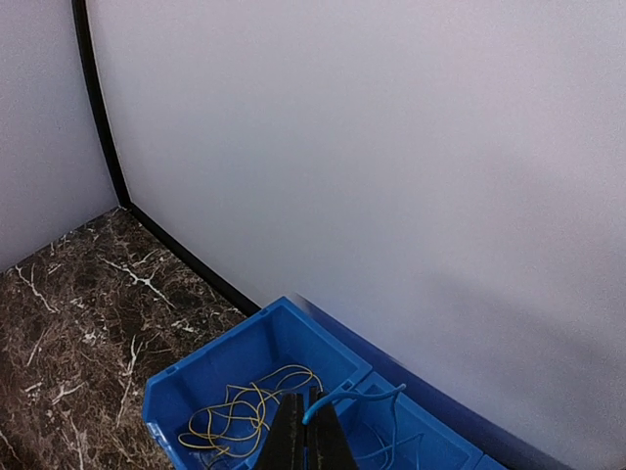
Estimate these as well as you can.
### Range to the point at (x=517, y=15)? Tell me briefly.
Close to 144 mm.

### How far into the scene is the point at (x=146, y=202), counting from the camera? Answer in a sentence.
It's roughly 770 mm from the lens.

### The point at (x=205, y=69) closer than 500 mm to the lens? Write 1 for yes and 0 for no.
1

